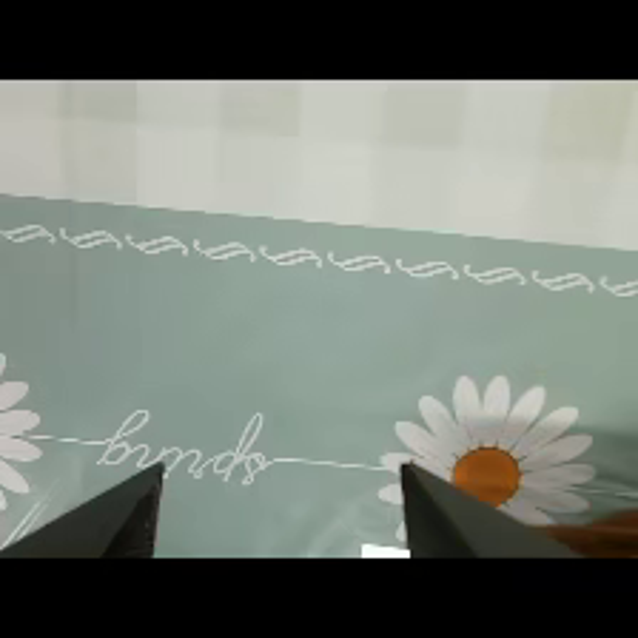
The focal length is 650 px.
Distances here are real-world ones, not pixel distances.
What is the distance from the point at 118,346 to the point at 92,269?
4.4 cm

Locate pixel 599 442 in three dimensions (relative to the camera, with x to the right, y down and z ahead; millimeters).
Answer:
(178, 48, 361)

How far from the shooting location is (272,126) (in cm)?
32.5

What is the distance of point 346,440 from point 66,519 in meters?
0.237

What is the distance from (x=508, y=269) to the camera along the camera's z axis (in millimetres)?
338

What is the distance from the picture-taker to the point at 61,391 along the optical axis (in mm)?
371

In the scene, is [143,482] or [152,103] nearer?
[143,482]

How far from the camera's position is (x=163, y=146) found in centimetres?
33.0

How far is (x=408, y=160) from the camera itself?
0.326 meters

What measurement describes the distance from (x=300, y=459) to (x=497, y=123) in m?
0.204

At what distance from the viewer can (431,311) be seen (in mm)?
347

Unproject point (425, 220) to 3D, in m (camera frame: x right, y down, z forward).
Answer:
(0.076, -0.070, 0.334)

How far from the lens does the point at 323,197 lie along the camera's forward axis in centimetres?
33.3

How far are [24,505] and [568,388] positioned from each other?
320 mm

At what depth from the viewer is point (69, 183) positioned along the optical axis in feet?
1.110

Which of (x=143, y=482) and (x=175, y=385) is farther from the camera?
(x=175, y=385)

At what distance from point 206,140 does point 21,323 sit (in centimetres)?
14.3

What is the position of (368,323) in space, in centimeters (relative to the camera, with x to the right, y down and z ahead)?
(4.9, -1.8, 35.0)

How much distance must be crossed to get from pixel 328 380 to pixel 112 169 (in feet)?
0.522

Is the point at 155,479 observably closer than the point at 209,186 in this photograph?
Yes

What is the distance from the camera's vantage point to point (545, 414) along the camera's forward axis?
359mm
